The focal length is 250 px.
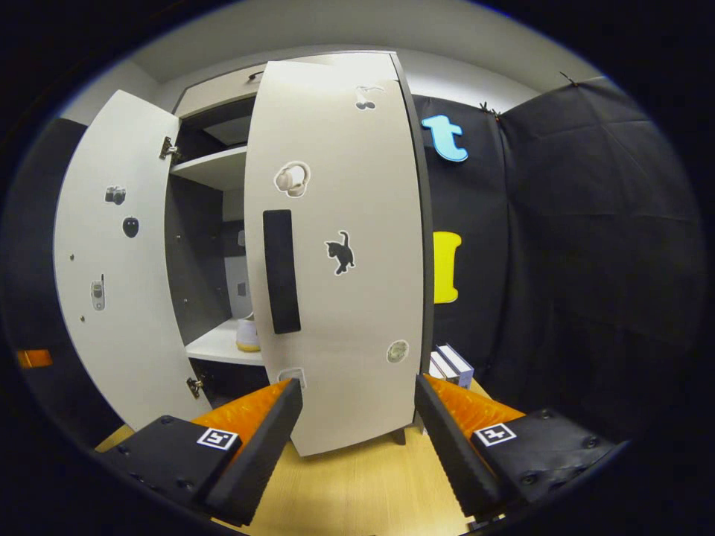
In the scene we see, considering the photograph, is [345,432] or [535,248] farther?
[535,248]

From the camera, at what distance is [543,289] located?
715 millimetres

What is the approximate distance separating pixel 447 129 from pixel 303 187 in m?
0.935

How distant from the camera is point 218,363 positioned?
0.508m

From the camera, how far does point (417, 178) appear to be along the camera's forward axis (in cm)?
35.7

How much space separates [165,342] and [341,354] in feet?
1.150

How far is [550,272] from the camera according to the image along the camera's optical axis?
0.678 meters

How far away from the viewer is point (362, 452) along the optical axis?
404 mm

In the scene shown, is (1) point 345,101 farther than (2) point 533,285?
No

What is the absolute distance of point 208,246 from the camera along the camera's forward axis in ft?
1.797

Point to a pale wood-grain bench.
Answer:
(358, 494)

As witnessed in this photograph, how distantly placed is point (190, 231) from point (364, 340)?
1.614 feet

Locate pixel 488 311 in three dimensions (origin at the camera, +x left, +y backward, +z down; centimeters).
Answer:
(-59.2, -93.8, 21.9)

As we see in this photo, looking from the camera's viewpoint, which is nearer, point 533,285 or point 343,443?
point 343,443

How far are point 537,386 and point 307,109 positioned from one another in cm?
122.2

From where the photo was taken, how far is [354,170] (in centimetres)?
31.4

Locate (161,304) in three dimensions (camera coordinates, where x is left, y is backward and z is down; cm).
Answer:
(37.9, -33.7, 7.8)

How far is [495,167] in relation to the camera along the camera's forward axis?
34.28 inches

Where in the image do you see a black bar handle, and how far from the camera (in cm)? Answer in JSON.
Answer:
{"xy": [281, 272], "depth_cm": 28.1}
